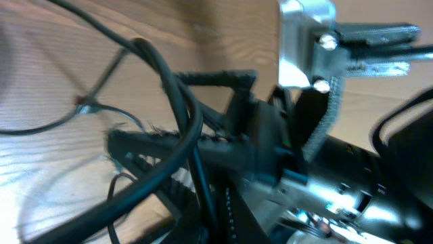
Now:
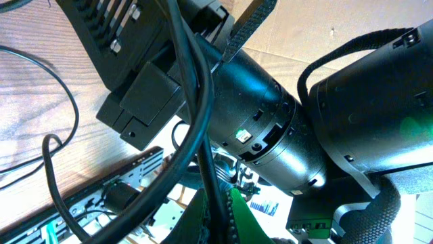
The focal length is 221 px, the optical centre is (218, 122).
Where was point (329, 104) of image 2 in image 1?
moved
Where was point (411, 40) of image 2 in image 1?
moved
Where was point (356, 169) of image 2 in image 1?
moved
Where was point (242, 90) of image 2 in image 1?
moved
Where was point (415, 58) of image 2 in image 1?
moved
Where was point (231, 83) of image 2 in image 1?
moved
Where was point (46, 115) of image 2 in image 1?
hidden
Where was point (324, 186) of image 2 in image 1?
moved
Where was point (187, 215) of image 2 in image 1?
on the gripper
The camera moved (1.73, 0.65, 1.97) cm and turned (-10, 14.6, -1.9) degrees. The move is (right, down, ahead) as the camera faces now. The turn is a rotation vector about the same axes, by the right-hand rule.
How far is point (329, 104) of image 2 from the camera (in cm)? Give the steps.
Match in image 1: it moved, so can't triangulate
Depth ≈ 11.8 cm
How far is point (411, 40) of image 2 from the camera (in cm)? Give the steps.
Match in image 1: it moved, so can't triangulate
Depth ≈ 9.3 cm
